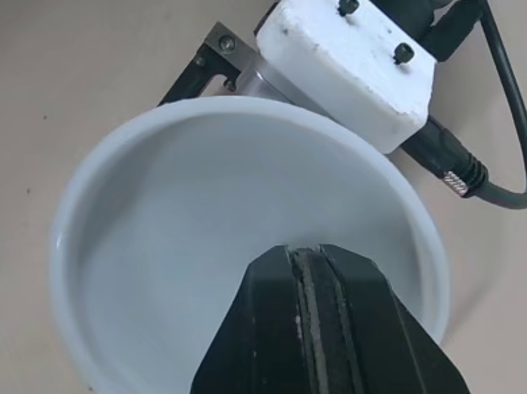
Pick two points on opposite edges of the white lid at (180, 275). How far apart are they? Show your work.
Real size ~ 6.2 cm
Edges: (59, 328), (404, 179)
Size in the image = sqrt((404 - 59)**2 + (328 - 179)**2) = 376 px
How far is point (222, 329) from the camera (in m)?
0.074
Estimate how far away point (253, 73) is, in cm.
14.4
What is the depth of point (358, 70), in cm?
13.4
